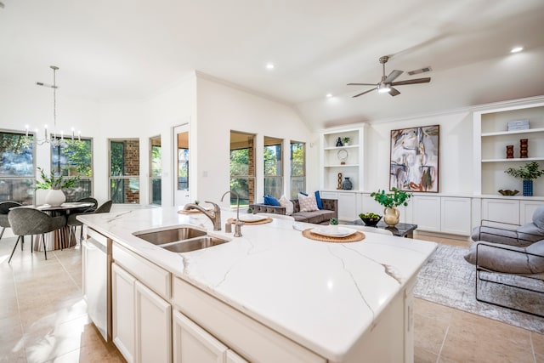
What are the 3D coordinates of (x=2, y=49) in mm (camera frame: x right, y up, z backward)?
(-3750, 1831, -3557)

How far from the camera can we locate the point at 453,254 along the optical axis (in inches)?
155

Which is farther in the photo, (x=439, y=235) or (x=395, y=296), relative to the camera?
(x=439, y=235)

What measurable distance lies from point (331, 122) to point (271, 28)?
12.6ft

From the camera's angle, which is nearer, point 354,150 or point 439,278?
point 439,278

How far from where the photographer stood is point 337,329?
2.14 ft

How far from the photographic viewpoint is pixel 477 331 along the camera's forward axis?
2082mm

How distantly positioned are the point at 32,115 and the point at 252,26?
16.2 feet

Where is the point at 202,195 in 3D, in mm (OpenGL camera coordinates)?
(-1197, -235, -4422)

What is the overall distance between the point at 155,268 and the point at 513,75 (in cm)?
563

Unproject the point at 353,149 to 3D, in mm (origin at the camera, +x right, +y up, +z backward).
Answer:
(2074, 825, -6539)

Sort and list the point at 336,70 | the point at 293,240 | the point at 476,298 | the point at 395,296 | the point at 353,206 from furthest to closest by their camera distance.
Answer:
the point at 353,206
the point at 336,70
the point at 476,298
the point at 293,240
the point at 395,296

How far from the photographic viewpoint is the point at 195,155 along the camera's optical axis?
4375 mm

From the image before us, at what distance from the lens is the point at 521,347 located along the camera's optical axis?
1.88 metres

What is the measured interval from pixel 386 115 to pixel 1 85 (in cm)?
768

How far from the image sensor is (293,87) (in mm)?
5059

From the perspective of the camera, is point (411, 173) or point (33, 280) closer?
point (33, 280)

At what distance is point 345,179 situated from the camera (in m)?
6.54

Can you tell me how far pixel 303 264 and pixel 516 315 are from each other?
248 cm

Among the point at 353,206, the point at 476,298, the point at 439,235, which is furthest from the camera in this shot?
the point at 353,206

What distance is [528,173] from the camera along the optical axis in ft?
14.2

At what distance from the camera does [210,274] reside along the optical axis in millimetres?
1013

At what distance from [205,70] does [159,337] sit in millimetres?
4048
